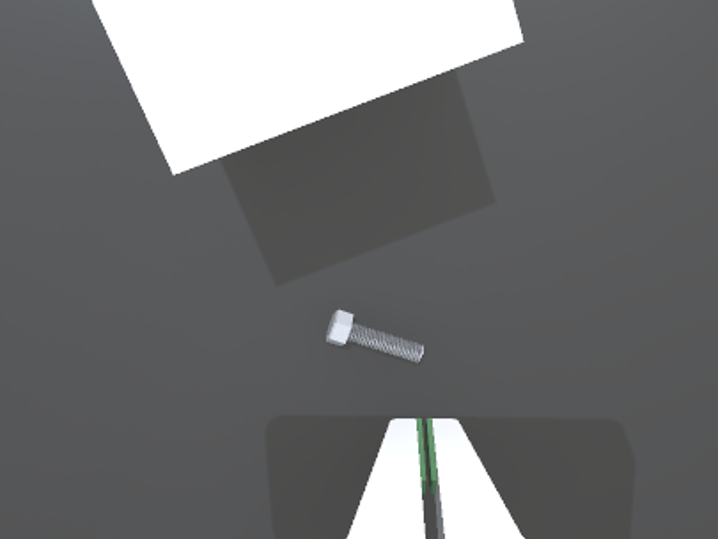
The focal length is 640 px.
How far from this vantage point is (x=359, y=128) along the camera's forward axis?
0.404 feet

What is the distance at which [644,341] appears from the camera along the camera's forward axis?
0.138m

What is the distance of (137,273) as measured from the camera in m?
0.127

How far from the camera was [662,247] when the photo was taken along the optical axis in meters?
0.133

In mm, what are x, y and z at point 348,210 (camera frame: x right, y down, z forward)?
(-2, -12, 127)

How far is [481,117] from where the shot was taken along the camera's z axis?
124 millimetres

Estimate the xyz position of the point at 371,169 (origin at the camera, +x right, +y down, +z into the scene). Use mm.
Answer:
(3, -19, 125)

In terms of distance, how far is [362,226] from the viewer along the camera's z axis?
12.8 centimetres

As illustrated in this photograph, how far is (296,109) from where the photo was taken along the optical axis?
0.255 feet

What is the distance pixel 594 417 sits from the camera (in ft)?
0.466

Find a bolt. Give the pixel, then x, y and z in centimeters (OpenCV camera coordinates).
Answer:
(369, 337), at (0.2, 1.4, 12.8)
